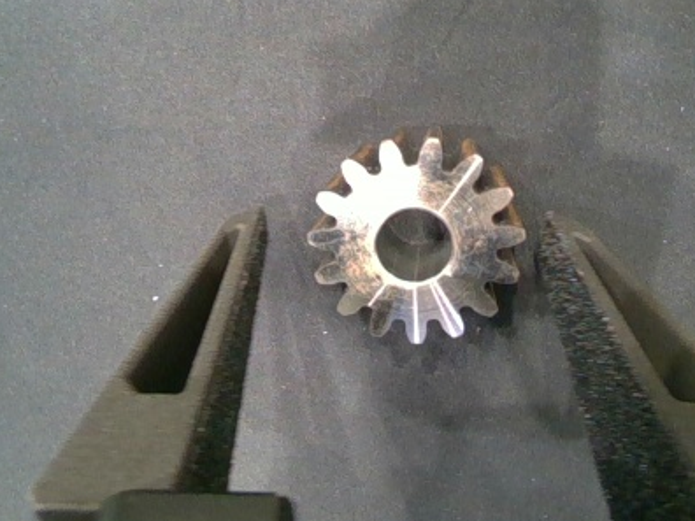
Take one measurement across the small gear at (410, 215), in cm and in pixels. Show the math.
Physical size ≈ 4.0 cm
Edge pixels: (394, 140), (434, 320)
Apparent size = √((434 - 394)² + (320 - 140)²) = 184 px
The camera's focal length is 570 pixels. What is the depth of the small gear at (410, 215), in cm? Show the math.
Depth = focal length × physical size / apparent size = 570 × 4.0 / 184 = 12.4 cm
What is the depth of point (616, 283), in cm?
10.2
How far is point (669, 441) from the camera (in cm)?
7.2
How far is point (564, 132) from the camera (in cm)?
12.6
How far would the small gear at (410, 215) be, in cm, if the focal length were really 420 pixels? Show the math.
Depth = focal length × physical size / apparent size = 420 × 4.0 / 184 = 9.1 cm
